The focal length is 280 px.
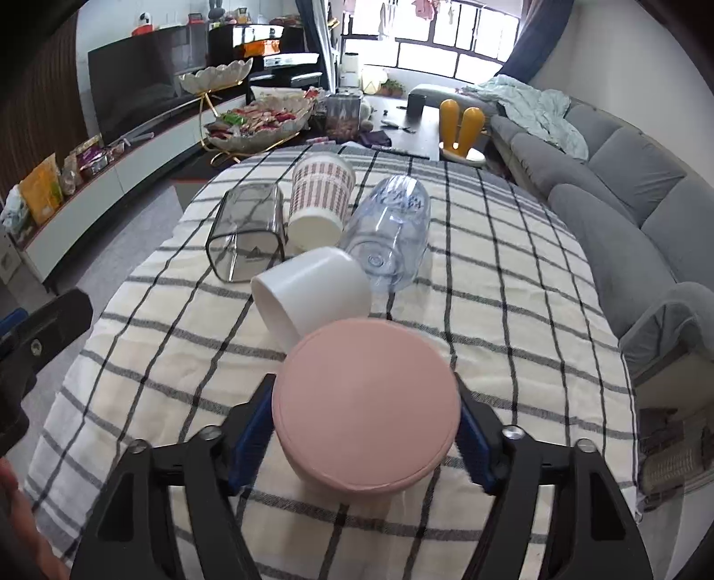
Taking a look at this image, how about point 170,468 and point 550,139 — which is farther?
point 550,139

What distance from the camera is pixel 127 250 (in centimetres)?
97.3

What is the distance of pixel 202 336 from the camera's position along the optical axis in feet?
0.66

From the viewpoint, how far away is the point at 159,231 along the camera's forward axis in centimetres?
106.2

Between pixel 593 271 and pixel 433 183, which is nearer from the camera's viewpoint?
pixel 433 183

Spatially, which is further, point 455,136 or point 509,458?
point 455,136

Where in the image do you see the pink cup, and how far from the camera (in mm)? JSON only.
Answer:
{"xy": [366, 401], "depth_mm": 77}

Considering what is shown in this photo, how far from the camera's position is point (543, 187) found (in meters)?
0.91

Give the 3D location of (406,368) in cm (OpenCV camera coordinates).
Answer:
(1.4, 1.9, 8.5)

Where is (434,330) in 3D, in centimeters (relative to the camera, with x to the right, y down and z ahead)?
(6.1, 2.0, 22.4)

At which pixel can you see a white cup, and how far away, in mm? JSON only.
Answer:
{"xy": [312, 290], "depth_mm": 160}

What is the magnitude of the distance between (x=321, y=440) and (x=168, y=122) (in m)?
2.16

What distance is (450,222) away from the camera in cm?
32.1

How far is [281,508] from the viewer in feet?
0.43

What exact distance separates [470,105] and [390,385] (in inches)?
99.33

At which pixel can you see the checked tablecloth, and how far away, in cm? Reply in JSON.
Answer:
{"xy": [513, 312], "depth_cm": 24.1}

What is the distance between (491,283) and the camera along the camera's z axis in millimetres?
263

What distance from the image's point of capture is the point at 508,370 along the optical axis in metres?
0.20

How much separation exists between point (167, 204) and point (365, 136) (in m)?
1.23

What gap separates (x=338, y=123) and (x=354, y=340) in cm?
79.8
